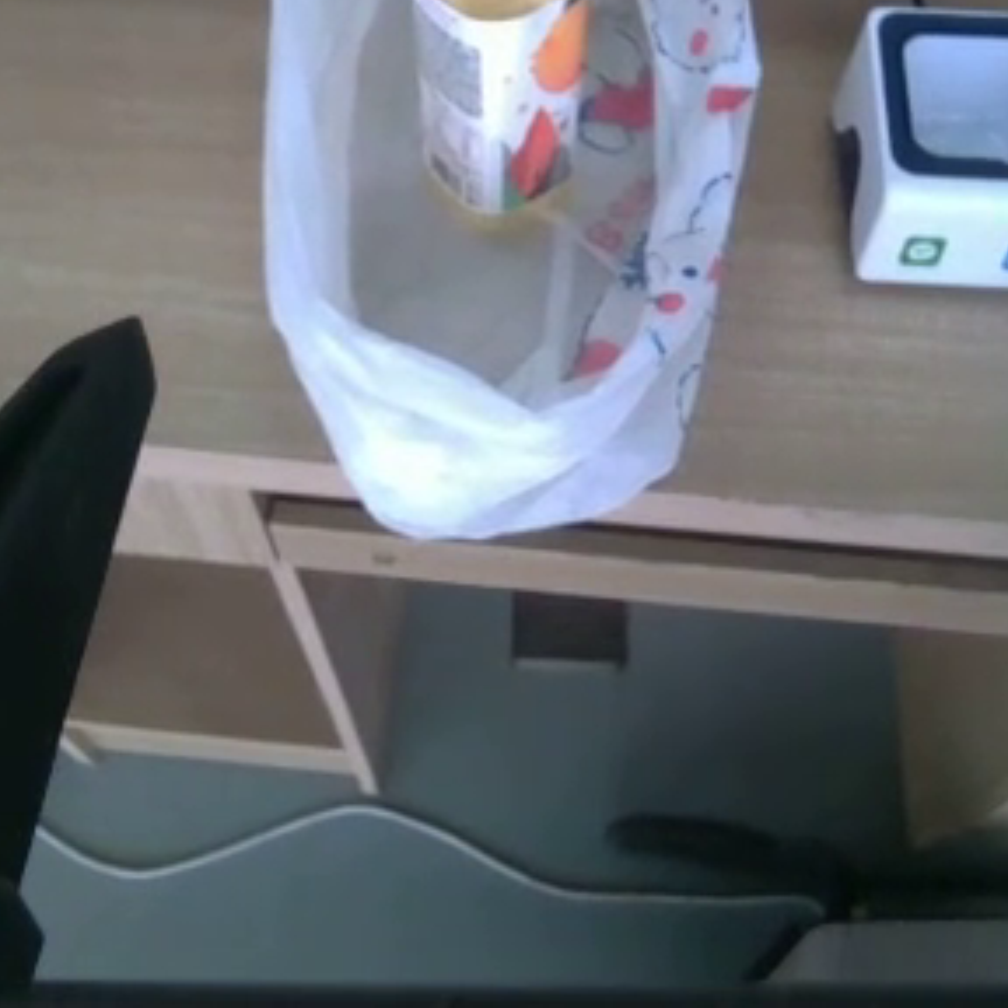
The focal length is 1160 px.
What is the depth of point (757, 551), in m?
0.516
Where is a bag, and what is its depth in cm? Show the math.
Pixel: (495, 348)
Edge pixels: (266, 135), (742, 150)
Size in pixels = sqrt((742 - 266)^2 + (150 - 135)^2) = 476 px
Physical size ≈ 17.8 cm
Distance from the camera = focal length * physical size / size in pixels = 1160 * 17.8 / 476 = 43.4 cm
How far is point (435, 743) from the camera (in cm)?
107.1
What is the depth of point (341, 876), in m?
1.009
